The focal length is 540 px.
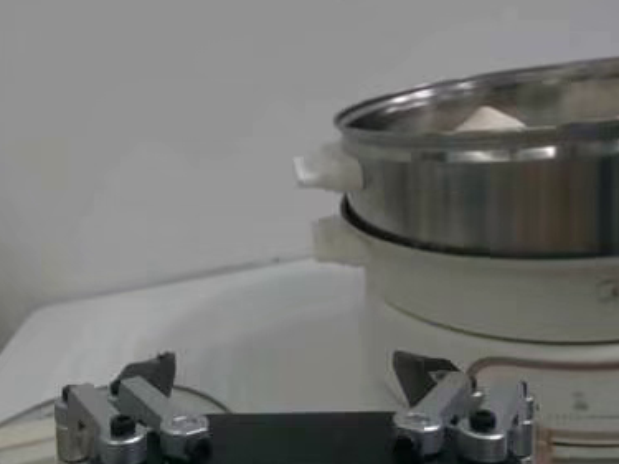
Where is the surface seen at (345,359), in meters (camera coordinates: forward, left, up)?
(0.517, -0.033, -0.120)

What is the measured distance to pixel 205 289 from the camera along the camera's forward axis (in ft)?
2.313

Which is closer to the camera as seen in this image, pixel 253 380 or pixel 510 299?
pixel 510 299

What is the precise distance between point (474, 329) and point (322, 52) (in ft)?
1.439

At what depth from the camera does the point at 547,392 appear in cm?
33.9

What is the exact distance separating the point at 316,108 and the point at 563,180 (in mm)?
444

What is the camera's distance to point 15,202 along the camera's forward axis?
0.679 m

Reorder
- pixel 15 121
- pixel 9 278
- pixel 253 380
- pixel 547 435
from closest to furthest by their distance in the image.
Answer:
pixel 547 435, pixel 253 380, pixel 15 121, pixel 9 278

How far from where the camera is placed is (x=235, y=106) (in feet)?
2.234

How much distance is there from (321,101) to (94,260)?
370 millimetres

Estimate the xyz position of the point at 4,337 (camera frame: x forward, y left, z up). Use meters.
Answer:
(0.735, 0.438, -0.151)

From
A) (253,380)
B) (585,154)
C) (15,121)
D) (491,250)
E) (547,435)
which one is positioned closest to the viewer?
(585,154)

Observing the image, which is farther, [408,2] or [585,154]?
[408,2]

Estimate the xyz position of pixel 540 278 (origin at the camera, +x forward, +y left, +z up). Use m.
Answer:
(0.313, -0.127, -0.026)

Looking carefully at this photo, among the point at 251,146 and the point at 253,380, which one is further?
the point at 251,146

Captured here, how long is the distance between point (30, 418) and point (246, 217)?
36.3cm

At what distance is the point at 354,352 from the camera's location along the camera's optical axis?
0.524m

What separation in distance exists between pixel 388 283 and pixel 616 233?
14.4cm

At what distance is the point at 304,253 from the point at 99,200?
286 mm

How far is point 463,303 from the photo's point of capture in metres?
0.345

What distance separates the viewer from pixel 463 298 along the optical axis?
1.128 ft

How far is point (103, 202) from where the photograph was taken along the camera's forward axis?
0.697m

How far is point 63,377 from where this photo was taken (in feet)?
1.783
